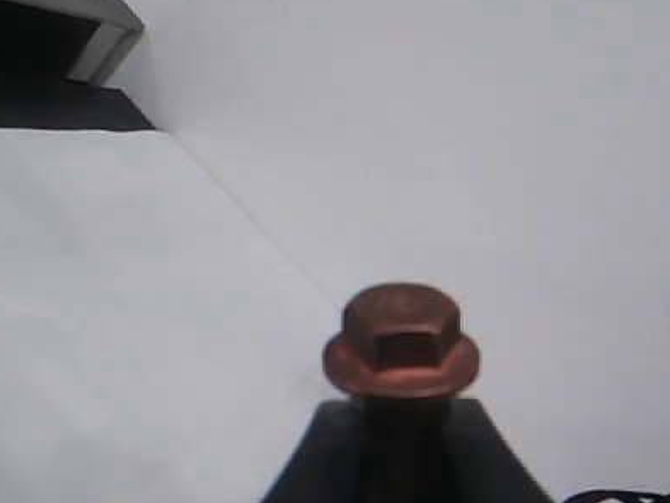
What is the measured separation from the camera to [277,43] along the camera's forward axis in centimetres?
76.5

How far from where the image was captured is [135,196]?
705mm

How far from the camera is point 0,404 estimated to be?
1.502ft

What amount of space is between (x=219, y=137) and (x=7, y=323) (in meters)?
0.346

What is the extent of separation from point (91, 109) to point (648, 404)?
538mm

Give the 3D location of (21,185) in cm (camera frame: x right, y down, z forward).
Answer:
(-22.0, -4.7, 61.1)

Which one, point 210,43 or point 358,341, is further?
point 210,43

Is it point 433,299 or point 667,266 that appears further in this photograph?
point 667,266

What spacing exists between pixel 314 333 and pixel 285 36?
26.8cm

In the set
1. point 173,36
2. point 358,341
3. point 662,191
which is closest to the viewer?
point 358,341

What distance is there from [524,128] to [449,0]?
12.4 cm

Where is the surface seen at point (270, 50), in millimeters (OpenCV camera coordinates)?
(-59, -184, 769)

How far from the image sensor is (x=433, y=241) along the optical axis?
72.5 cm

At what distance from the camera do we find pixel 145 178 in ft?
2.421

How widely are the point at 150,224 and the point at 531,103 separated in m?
0.323

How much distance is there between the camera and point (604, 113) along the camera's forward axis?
646mm

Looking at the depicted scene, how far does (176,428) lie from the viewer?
0.534m

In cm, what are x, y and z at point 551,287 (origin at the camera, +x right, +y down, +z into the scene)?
(17.8, 3.0, 68.4)

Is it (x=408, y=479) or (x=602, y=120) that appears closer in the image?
(x=408, y=479)

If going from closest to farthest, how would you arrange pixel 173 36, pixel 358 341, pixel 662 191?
pixel 358 341 → pixel 662 191 → pixel 173 36

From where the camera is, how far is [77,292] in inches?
22.23

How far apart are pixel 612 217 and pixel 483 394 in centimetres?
18.8

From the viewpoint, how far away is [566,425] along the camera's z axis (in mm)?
693
